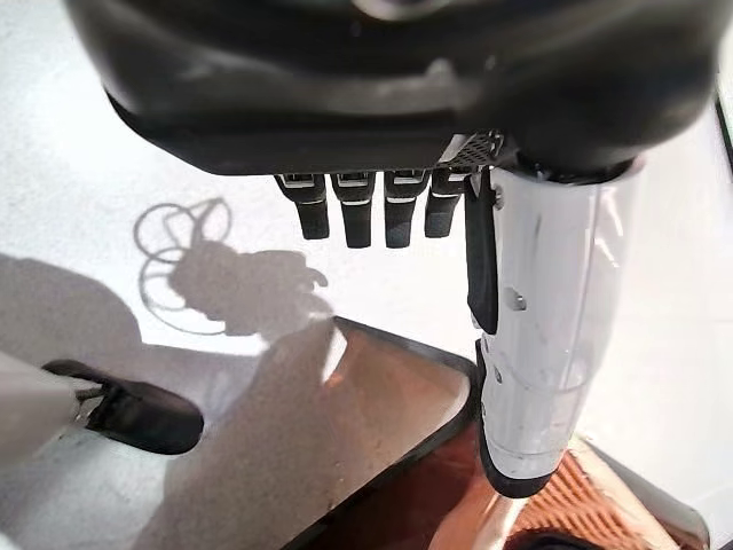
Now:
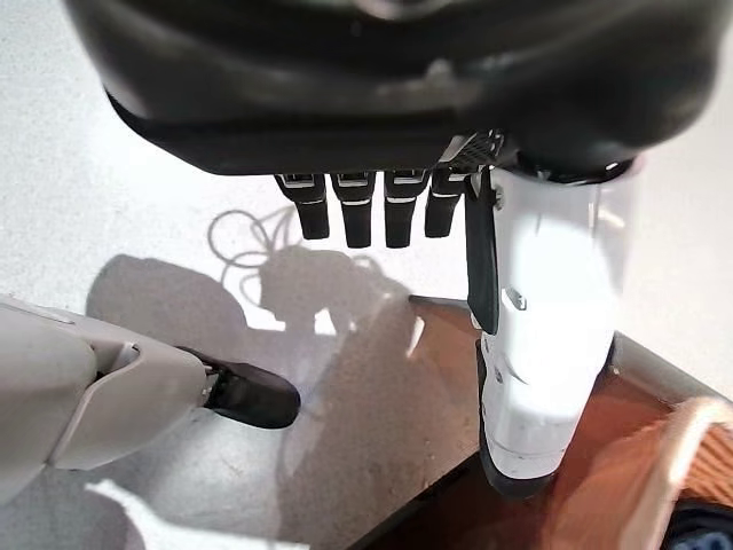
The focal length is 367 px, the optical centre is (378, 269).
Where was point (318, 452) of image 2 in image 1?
[220, 477]
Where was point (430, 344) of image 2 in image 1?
[350, 366]
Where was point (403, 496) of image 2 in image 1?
[308, 523]
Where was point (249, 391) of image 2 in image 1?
[143, 412]
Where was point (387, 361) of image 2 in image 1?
[304, 382]
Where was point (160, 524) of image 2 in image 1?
out of view
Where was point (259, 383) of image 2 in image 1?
[157, 404]
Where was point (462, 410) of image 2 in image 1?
[376, 434]
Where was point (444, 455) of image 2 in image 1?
[355, 479]
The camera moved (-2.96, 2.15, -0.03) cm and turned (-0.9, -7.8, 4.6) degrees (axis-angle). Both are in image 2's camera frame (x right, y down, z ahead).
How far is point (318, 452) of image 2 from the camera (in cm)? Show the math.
In image 1: (220, 477)
Lens distortion: small
Without the rotation = (220, 477) rotated by (0.9, 7.8, -4.6) degrees = (293, 470)
Shift in x = 293 − 318 = -25 px
Pixels from centre = 293 − 378 = -85 px
Depth = (focal length × move right − pixels from centre × move ahead) / shift = (367 × (-2.96) − (-85) × (-0.03)) / (-25) = (-1086.32 − 2.55) / (-25) = -1088.87 / (-25) = 43.6 cm
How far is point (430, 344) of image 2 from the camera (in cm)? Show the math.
In image 1: (350, 366)
Lens distortion: small
Without the rotation = (350, 366) rotated by (0.9, 7.8, -4.6) degrees = (408, 360)
Shift in x = 408 − 430 = -22 px
Pixels from centre = 408 − 378 = 30 px
Depth = (focal length × move right − pixels from centre × move ahead) / shift = (367 × (-2.96) − 30 × (-0.03)) / (-22) = (-1086.32 − (-0.9)) / (-22) = -1085.42 / (-22) = 49.3 cm
